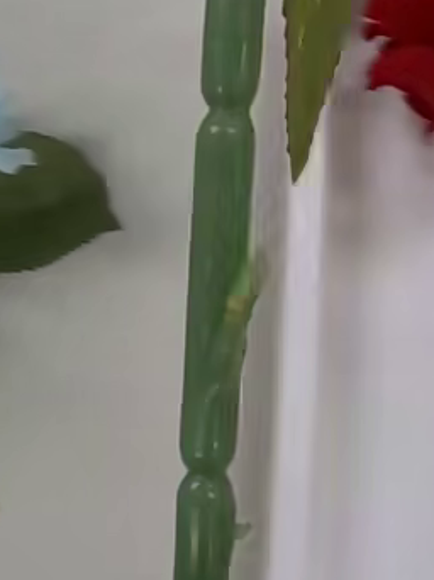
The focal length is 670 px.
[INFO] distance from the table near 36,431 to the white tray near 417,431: 6.5 inches
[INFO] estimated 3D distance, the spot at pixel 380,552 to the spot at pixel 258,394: 3.0 inches
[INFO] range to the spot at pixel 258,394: 10.9 inches
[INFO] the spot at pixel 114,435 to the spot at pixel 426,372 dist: 5.3 inches
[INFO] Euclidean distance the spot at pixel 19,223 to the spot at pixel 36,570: 6.4 inches
